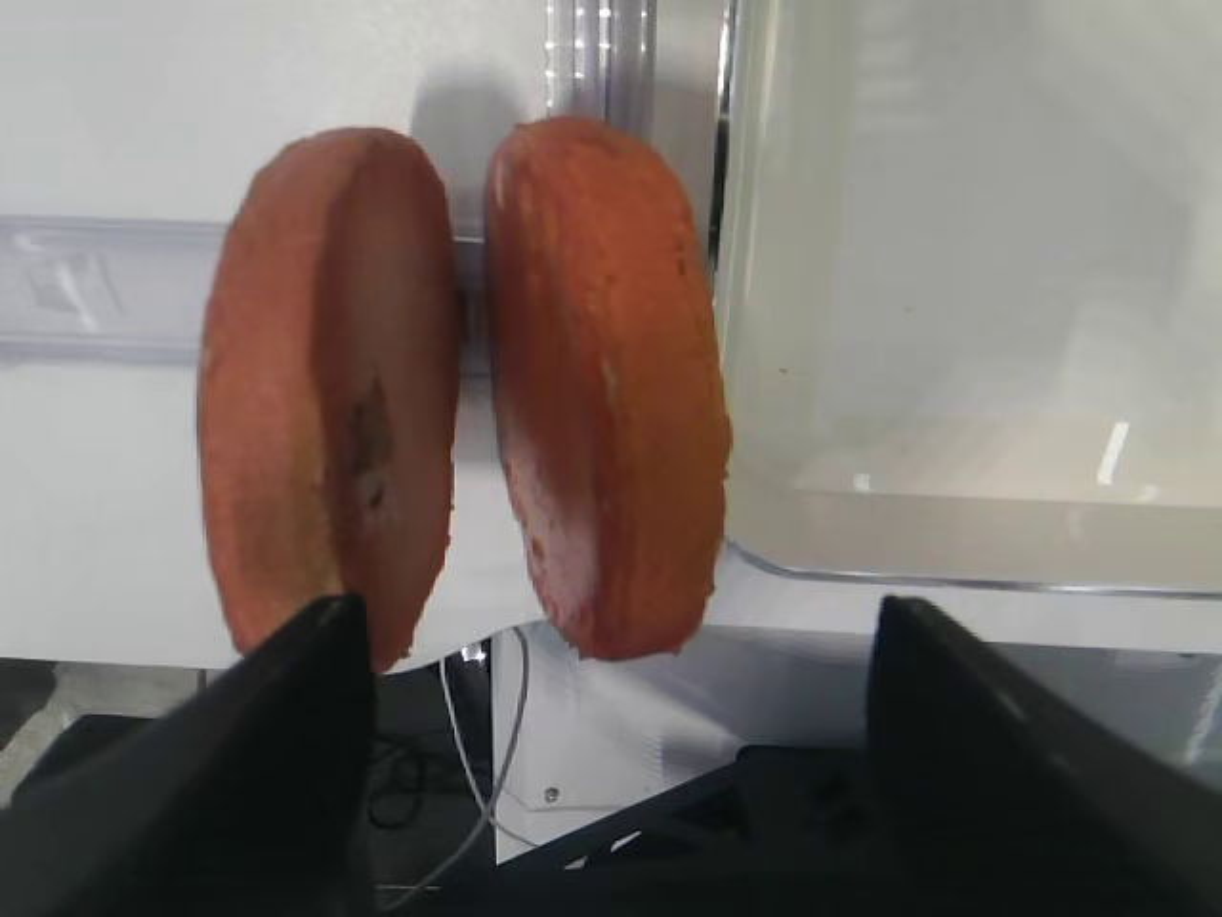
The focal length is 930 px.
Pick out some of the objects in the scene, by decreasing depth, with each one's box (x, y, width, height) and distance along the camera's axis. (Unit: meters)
- clear plastic tray: [718, 0, 504, 596], 0.209 m
- reddish-orange curved wedge: [199, 128, 261, 543], 0.126 m
- reddish-orange curved wedge: [487, 118, 244, 541], 0.123 m

